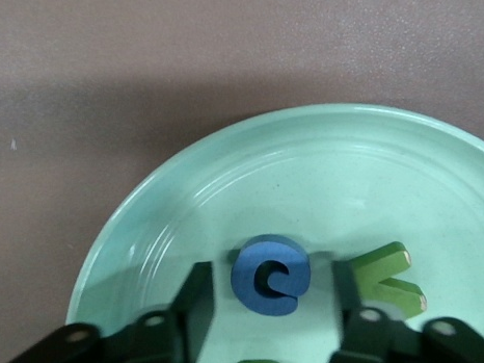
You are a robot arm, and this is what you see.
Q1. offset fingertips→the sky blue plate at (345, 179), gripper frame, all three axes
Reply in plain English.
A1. For the jaws to reach the sky blue plate at (345, 179), they need to travel 3 cm to the right, 4 cm up and 0 cm back.

